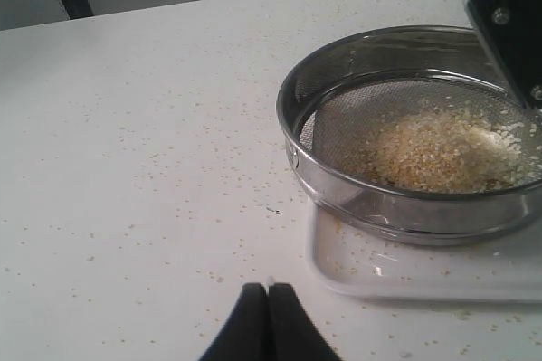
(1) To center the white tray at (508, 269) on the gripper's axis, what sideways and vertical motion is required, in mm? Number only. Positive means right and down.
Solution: 143, 60
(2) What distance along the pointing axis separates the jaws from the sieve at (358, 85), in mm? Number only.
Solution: 299
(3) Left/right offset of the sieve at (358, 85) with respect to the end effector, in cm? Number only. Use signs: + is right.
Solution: 8.4
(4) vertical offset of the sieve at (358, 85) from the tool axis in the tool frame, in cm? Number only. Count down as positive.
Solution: -2.6
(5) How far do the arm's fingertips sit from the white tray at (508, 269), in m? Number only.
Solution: 0.203
